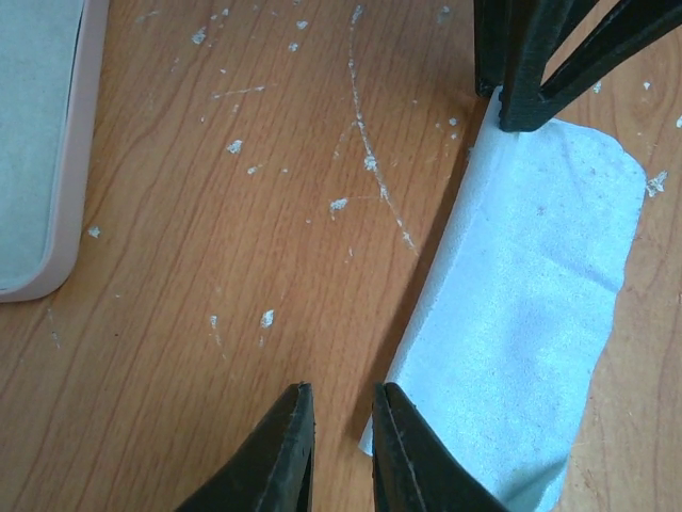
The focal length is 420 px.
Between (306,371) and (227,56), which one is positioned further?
(227,56)

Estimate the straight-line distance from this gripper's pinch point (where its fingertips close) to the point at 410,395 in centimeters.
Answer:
4.7

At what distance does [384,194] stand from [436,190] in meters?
0.020

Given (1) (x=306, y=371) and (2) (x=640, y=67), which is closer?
(1) (x=306, y=371)

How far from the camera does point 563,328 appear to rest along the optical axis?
142 mm

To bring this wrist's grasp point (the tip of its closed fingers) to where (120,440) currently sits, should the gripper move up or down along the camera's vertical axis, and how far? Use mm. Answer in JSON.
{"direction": "down", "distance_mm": 23}

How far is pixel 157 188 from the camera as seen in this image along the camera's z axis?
0.155 meters

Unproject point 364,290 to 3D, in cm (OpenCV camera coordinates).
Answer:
(1.0, 1.2, 14.5)

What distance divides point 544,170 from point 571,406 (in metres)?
0.086

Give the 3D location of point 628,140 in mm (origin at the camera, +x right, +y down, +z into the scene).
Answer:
(116, -47, 165)

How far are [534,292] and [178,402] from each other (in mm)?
125

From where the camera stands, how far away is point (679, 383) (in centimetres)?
13.8

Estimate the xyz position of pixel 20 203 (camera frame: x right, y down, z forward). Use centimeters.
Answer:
(-11.5, -2.0, 15.0)

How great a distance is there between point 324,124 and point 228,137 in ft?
0.124

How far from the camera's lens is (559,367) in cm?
13.8

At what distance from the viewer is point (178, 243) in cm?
14.9

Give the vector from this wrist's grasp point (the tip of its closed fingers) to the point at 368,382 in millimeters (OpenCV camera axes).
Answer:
(9, 6, 42)

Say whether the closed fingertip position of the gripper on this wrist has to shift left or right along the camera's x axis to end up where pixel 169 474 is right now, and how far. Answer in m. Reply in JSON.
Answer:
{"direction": "left", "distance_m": 0.053}

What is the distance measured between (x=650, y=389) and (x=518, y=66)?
0.114m

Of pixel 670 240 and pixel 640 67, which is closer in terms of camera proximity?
pixel 670 240

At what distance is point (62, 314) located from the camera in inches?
5.54

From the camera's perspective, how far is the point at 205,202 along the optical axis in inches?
6.06

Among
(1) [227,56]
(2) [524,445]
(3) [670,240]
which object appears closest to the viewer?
(2) [524,445]

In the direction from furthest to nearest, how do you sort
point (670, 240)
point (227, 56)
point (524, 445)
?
point (227, 56) → point (670, 240) → point (524, 445)

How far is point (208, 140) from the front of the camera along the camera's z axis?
0.161 metres

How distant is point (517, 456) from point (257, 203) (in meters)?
0.122

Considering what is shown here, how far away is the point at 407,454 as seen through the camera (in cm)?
6.2
